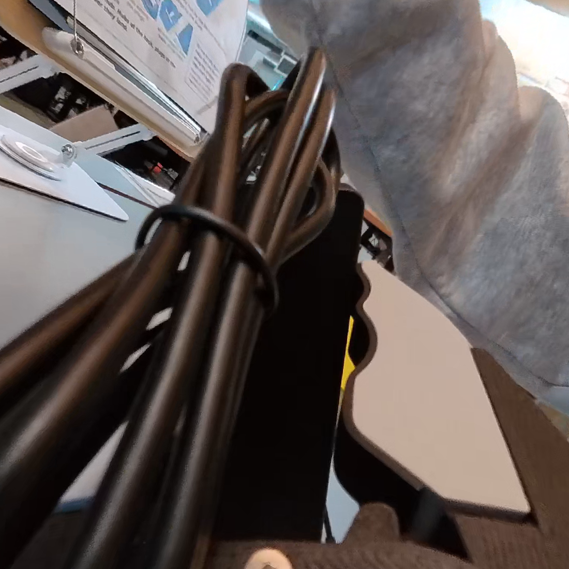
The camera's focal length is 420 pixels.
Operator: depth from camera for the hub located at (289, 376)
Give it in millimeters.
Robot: I'd estimate 117 mm.
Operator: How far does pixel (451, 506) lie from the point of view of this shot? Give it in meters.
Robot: It's 0.062 m away.
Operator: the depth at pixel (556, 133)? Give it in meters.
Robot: I'd say 0.263 m.
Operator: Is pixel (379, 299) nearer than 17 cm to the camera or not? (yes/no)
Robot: Yes
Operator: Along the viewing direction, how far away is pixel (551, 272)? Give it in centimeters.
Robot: It's roughly 27.2 cm from the lens.
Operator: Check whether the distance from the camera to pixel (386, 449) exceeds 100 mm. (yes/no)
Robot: No
